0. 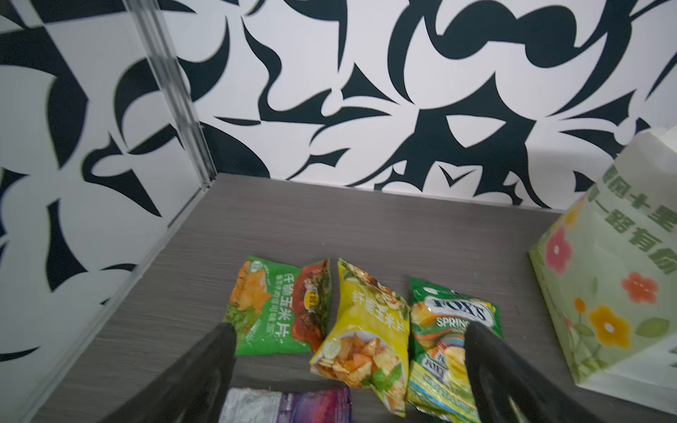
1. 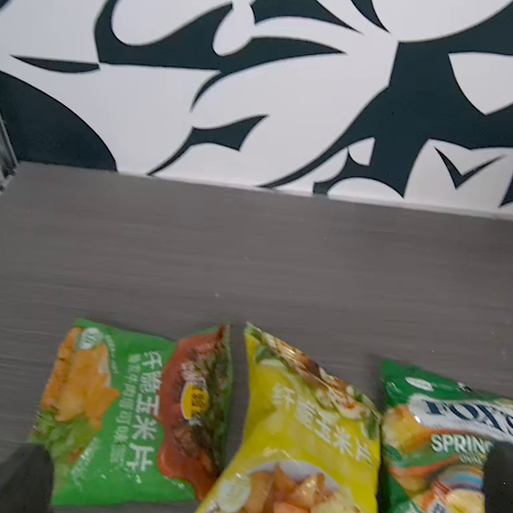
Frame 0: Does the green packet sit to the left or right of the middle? right
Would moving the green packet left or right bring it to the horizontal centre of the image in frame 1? left
